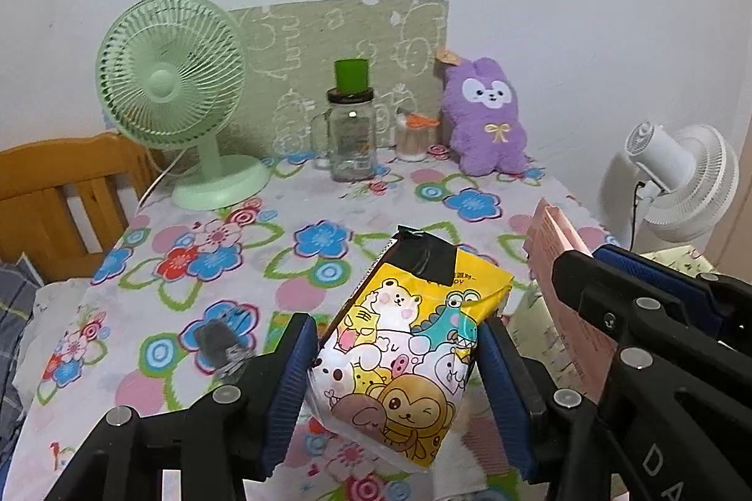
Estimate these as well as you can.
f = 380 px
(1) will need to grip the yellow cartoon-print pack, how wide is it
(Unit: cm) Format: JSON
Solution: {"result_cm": 4.4}
